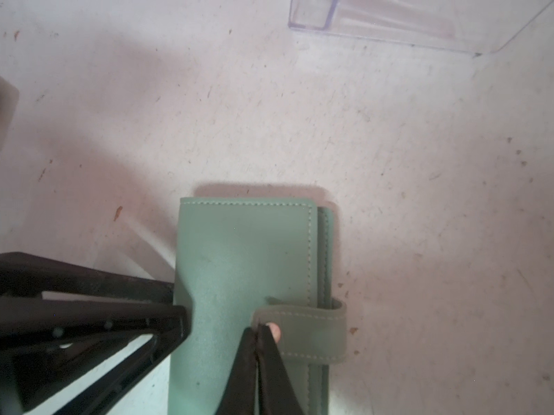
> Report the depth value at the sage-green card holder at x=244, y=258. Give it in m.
approx. 0.107 m
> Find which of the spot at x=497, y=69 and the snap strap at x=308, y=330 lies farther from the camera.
the spot at x=497, y=69
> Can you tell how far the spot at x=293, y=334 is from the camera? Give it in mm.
approx. 98 mm
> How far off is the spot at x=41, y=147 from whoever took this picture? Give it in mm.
approx. 146 mm
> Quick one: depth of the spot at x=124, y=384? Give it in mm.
approx. 87 mm
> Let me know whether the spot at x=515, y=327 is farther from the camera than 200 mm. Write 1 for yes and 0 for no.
0
